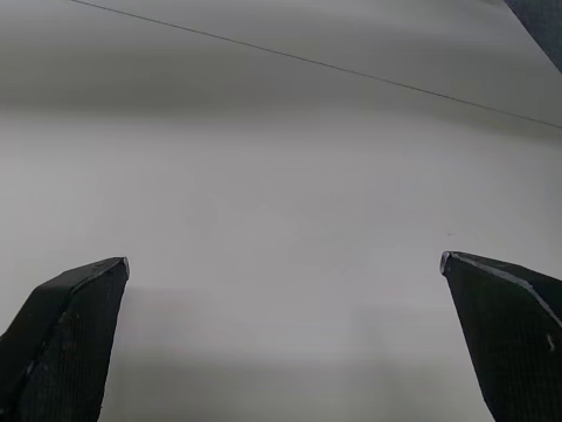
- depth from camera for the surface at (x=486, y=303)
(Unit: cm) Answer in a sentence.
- It's 8.8 centimetres away.
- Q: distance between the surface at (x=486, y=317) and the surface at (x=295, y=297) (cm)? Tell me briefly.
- 6.9 centimetres or so.
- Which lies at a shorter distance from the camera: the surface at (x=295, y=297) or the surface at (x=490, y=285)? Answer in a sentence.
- Pretty sure it's the surface at (x=490, y=285).
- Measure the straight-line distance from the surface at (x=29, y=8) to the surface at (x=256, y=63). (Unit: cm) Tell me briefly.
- roughly 12.0 centimetres
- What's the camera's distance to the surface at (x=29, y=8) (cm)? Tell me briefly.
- Roughly 22.6 centimetres.
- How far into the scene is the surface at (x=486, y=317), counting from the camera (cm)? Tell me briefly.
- Roughly 8.8 centimetres.
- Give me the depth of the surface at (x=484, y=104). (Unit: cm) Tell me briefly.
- 30.6 centimetres or so.
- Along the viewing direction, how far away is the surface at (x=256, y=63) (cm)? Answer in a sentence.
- It's 25.3 centimetres away.
